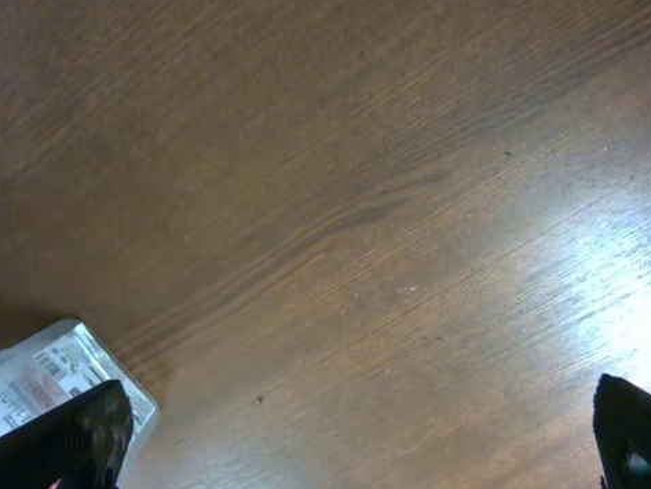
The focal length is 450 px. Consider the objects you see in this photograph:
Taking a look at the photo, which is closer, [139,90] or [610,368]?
[139,90]

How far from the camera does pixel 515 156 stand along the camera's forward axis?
12.09 inches

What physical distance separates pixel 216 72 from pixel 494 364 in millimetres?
301

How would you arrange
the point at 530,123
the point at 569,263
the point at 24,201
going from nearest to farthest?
1. the point at 530,123
2. the point at 569,263
3. the point at 24,201

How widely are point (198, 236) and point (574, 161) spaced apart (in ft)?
0.910

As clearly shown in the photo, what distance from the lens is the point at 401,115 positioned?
0.307 metres

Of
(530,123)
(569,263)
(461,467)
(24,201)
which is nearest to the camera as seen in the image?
(530,123)

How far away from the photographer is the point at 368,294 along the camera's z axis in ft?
1.118

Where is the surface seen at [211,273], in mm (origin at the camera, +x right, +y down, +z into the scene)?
(-87, 22, 347)

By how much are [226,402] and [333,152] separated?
0.731ft

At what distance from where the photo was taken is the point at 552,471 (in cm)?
36.6

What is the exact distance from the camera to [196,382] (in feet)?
1.219

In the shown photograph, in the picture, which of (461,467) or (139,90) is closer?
(139,90)

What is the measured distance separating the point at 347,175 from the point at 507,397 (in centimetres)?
21.9

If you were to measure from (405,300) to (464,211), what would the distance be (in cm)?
8.0

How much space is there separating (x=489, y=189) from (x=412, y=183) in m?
0.055

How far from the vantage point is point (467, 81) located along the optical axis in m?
0.298

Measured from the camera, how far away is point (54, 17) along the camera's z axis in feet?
1.020

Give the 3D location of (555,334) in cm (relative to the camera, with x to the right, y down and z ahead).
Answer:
(17.8, 6.9, 33.6)

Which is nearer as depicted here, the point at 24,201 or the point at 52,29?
the point at 52,29

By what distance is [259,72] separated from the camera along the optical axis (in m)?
0.308

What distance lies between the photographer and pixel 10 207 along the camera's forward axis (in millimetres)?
348

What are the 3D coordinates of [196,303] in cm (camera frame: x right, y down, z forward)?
(-10.1, 4.6, 35.4)
